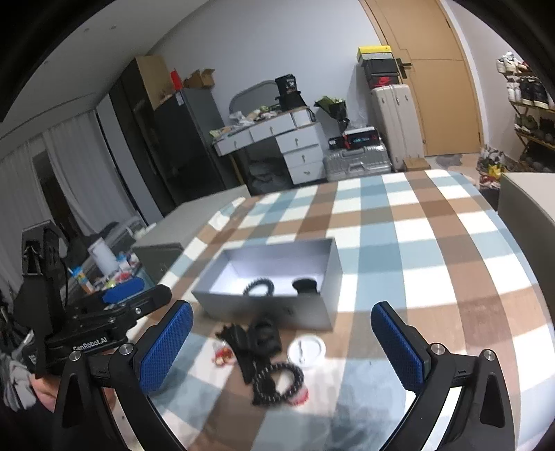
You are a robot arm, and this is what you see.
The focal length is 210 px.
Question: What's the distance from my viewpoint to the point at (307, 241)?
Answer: 27.9 cm

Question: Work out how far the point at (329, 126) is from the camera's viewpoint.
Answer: 180.3 cm

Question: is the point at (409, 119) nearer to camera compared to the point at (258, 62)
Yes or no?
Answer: Yes

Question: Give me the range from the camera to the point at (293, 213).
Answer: 52.4 cm

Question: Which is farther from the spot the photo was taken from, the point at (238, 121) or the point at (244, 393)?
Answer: The point at (238, 121)

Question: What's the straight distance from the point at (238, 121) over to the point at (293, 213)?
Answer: 173.8 cm

